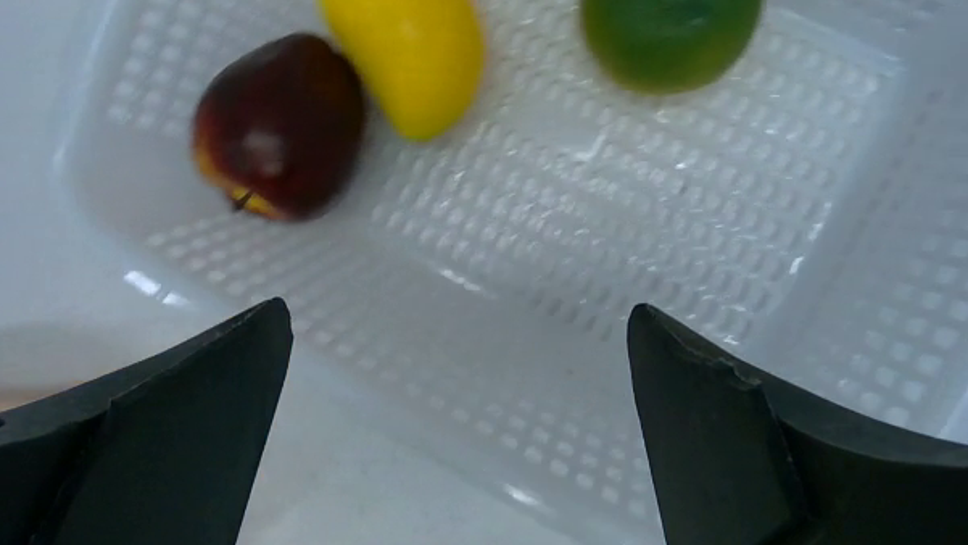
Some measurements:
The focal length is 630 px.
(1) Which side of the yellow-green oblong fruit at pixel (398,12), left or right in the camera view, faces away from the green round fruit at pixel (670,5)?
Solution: left
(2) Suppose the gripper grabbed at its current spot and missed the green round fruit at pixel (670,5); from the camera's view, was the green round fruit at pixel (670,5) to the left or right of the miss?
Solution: right
